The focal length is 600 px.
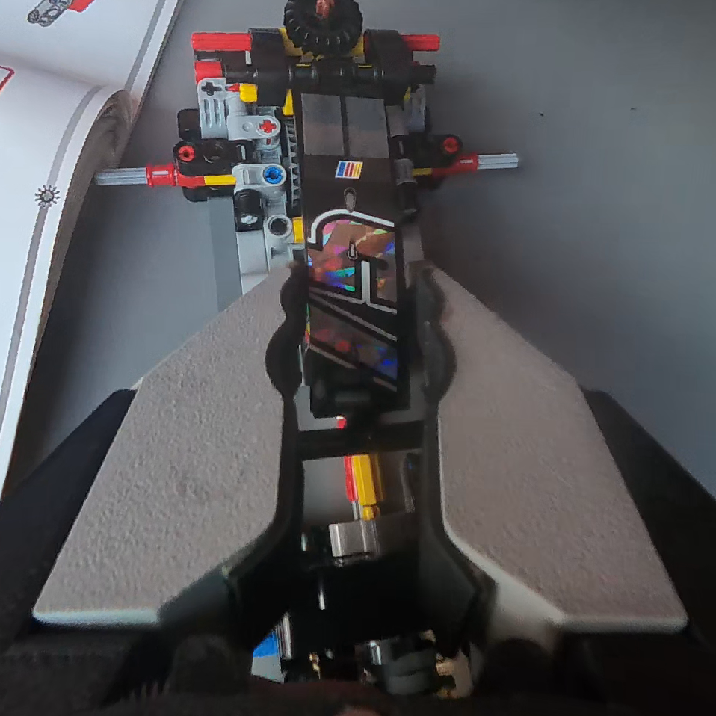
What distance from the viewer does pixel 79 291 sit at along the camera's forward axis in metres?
0.184

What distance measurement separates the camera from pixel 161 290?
0.618 feet

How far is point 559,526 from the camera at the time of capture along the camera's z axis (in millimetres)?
74

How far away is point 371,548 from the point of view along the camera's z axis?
5.61 inches

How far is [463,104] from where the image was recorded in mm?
221

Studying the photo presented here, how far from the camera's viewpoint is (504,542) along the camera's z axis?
7.2 cm

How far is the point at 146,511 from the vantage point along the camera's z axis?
7.6 centimetres

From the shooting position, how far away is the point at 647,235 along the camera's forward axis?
0.222 m

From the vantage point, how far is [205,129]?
0.175m

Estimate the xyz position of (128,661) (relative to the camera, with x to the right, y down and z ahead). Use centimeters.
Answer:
(-2.3, 3.0, 6.2)
